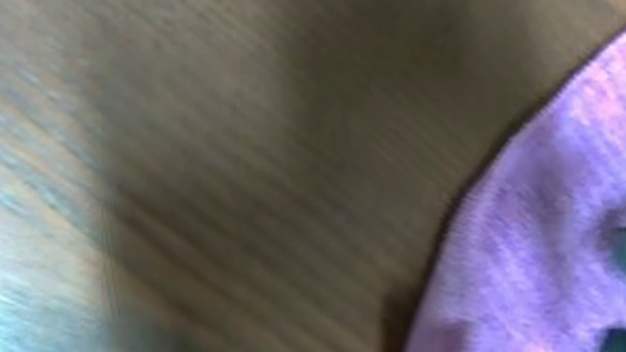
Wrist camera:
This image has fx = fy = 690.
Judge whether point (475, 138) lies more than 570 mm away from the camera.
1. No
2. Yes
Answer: 1.
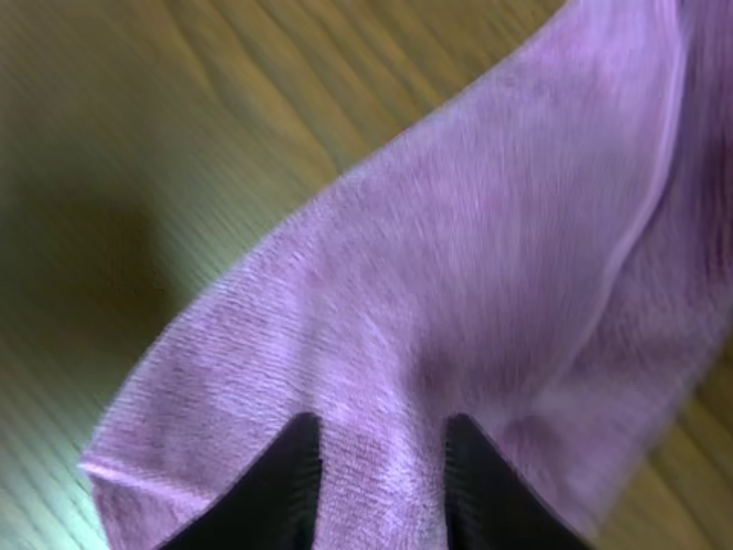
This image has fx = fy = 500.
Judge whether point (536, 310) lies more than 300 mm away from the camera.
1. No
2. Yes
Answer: 1.
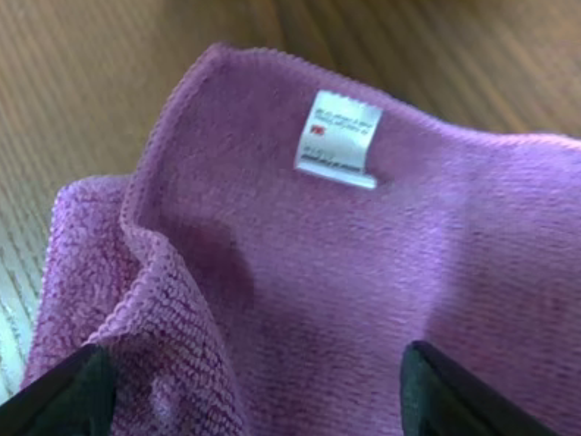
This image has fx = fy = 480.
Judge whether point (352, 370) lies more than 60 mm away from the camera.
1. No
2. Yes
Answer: 2.
